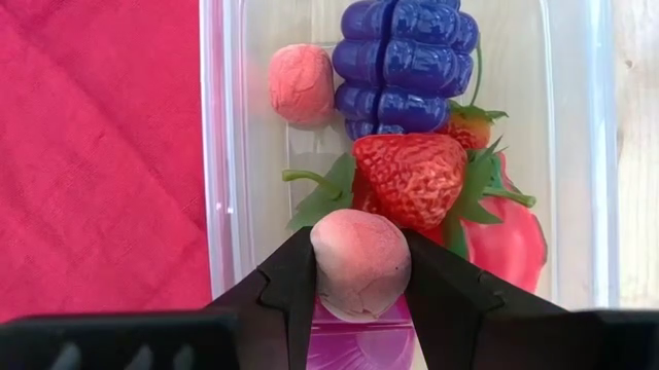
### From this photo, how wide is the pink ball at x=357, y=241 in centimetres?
About 2.5 cm across.

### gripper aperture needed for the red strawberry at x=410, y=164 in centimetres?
The red strawberry at x=410, y=164: about 2.8 cm.

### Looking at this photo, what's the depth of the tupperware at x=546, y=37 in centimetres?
Depth: 15.5 cm.

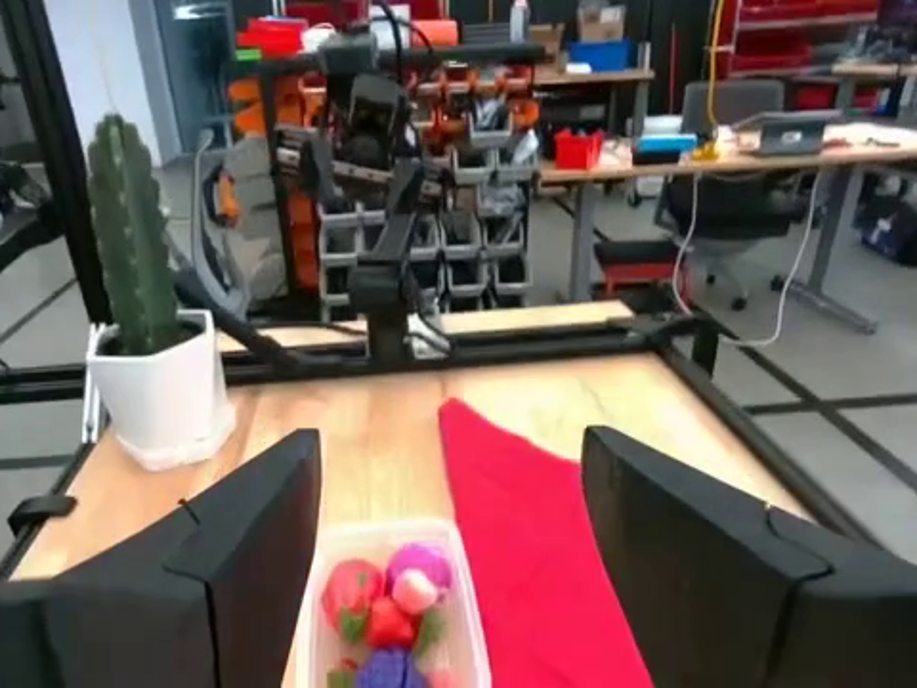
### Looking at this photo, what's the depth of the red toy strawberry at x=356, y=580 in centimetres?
Depth: 46.2 cm.

